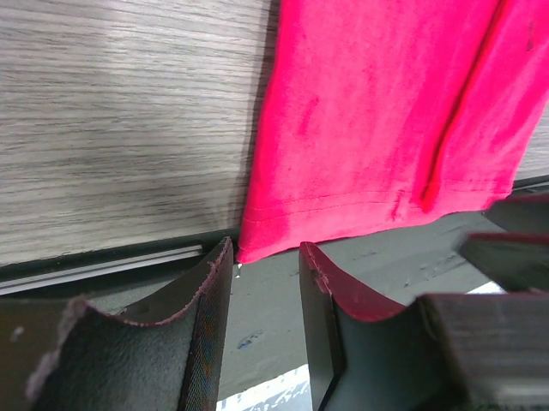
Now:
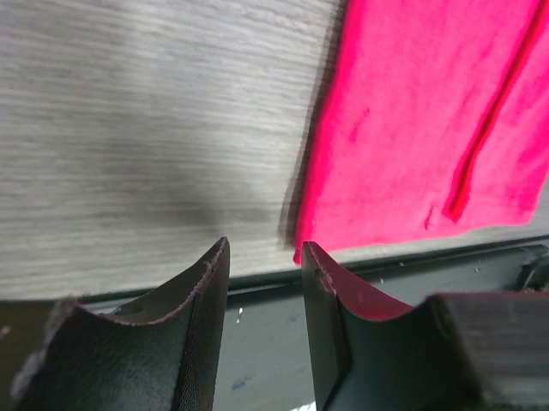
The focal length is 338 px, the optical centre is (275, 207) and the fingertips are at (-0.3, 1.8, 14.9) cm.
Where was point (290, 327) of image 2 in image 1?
[294, 282]
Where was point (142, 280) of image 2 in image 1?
[123, 238]
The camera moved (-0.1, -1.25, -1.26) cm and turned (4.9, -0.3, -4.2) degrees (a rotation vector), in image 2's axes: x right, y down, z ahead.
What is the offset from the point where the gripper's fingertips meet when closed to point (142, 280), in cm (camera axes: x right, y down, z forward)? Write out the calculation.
Match in image 1: (123, 238)
Lens distortion: small
With the camera's turn undone = (123, 238) rotated by (-4.9, 0.3, 4.2) degrees = (121, 256)
Parallax in y = 256 - 280 = -24 px
Pixels from centre = 256 - 207 = 49 px
Depth = (focal length × move down - pixels from centre × move ahead) / parallax = (338 × (-1.25) - 49 × (-1.26)) / (-24) = (-422.5 - (-61.74)) / (-24) = -360.76 / (-24) = 15.0 cm
Right of the camera = (x - centre x) × depth / focal length = (142 - 275) × 15.0 / 338 = -5.9 cm
Down from the camera = (y - centre y) × depth / focal length = (280 - 207) × 15.0 / 338 = 3.2 cm
Offset = (right, down, depth) - fingertips = (-5.9, 3.2, 15.0) - (-0.3, 1.8, 14.9) = (-5.6, 1.4, 0.1) cm
If I closed now, would that point be between the fingertips? no
